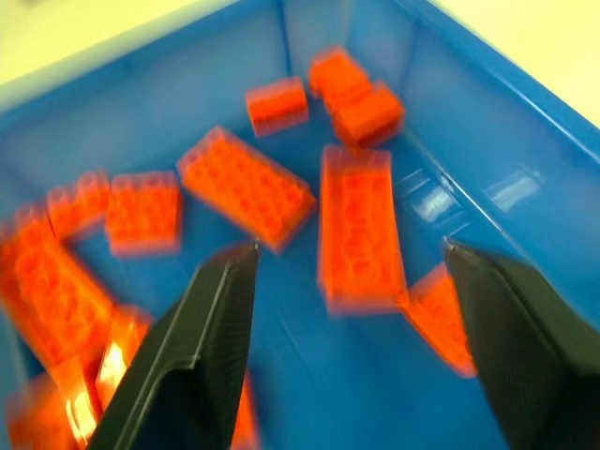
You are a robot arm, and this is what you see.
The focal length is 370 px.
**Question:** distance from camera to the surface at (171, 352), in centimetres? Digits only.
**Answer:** 6.1

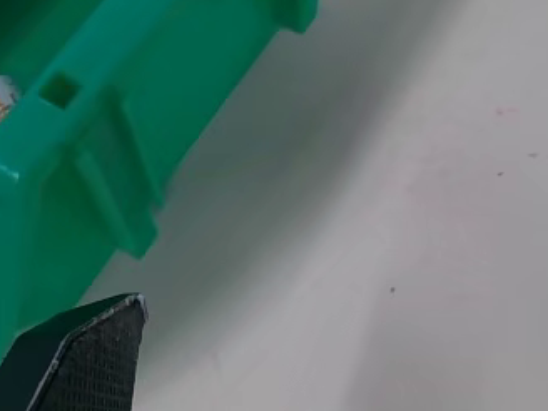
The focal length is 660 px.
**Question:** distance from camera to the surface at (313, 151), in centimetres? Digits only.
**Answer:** 21.2

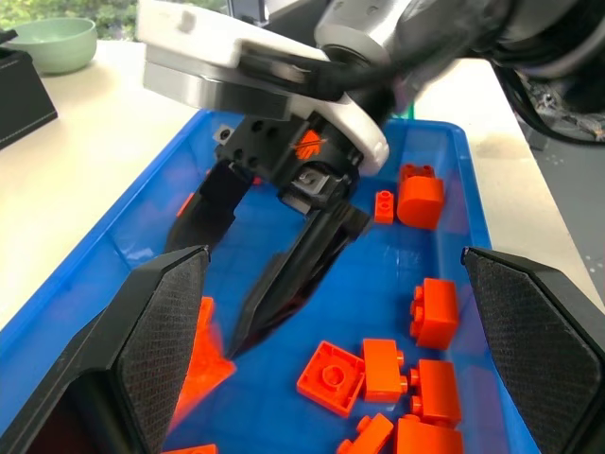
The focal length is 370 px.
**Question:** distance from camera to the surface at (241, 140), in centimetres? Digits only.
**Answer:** 17.4

